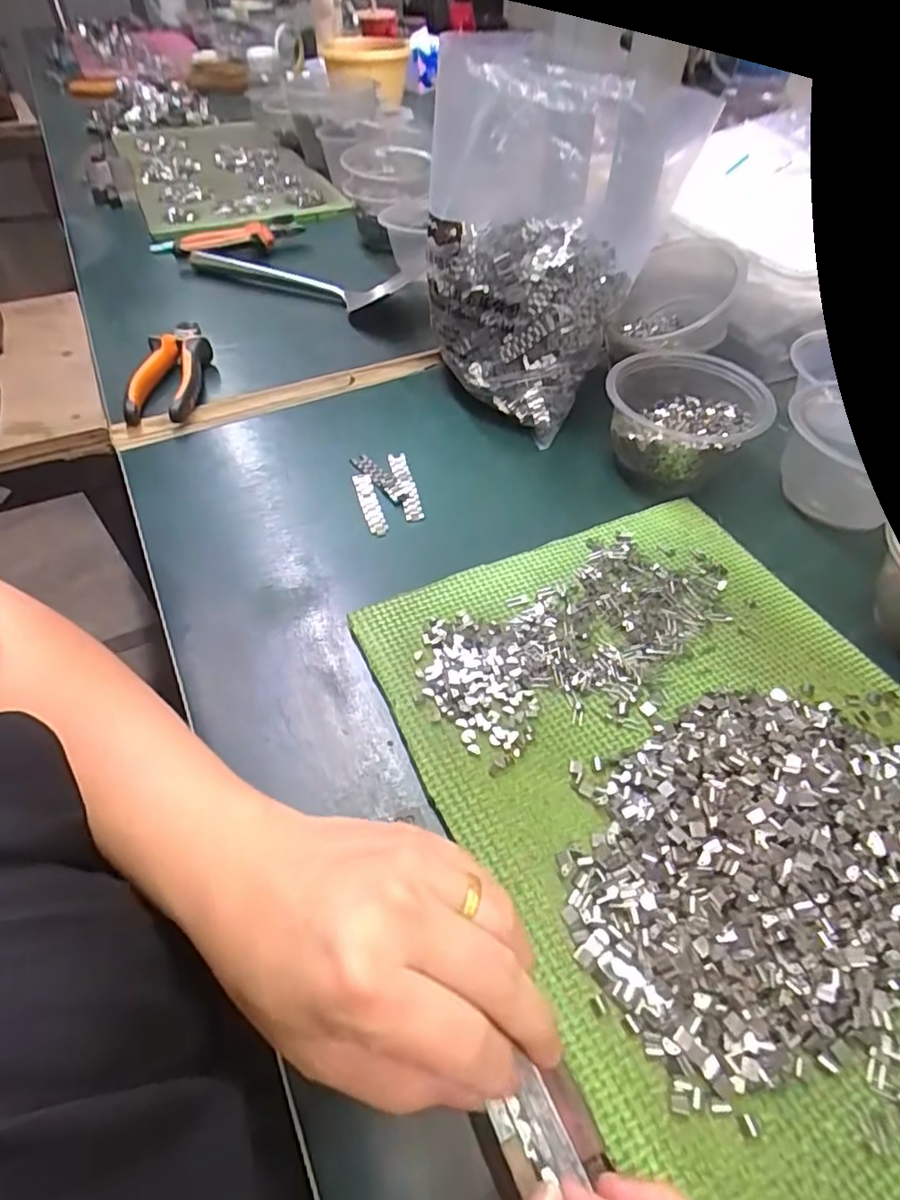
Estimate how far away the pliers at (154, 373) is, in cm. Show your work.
Edge pixels: (198, 325), (128, 426)
Physical span across the view ≈ 10.5 cm
Span in pixels = sqrt((198 - 128)^2 + (426 - 325)^2) = 123 px
Focal length ≈ 610 px
Depth = focal length * physical span / span in pixels = 610 * 10.5 / 123 = 52.1 cm
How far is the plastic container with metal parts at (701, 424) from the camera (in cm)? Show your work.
Edge pixels: (610, 420), (775, 420)
Physical span across the view ≈ 12.1 cm
Span in pixels = 775 - 610 = 165 px
Depth = focal length * physical span / span in pixels = 610 * 12.1 / 165 = 44.7 cm
